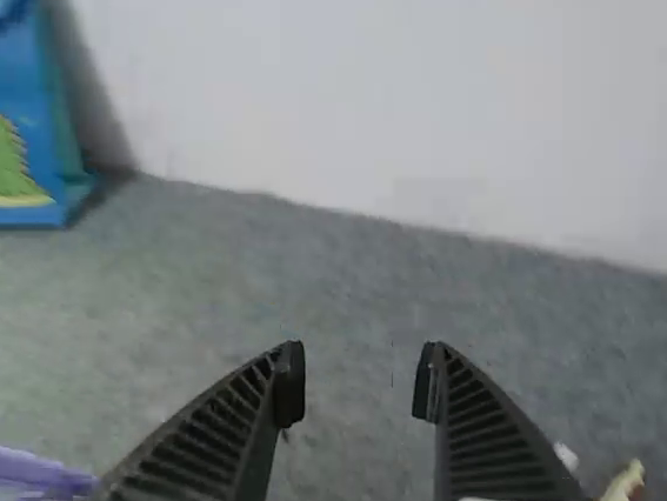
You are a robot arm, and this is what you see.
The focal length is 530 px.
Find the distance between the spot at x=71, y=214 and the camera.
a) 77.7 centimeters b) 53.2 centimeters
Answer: b
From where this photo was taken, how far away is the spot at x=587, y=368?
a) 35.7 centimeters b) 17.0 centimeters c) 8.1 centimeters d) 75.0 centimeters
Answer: a
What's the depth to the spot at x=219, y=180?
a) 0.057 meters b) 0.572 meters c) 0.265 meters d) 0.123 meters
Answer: b
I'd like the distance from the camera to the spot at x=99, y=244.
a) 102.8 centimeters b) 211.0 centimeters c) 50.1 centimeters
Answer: c
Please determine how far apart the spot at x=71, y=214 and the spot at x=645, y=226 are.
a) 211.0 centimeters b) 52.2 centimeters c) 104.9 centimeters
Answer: b
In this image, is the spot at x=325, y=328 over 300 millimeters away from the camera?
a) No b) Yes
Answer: b
